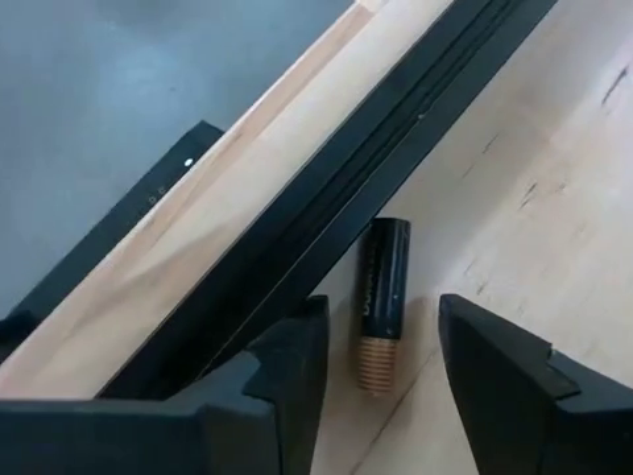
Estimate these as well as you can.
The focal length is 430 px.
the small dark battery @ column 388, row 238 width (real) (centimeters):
1
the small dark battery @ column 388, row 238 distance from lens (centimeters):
11
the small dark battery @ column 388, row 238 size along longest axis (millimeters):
44
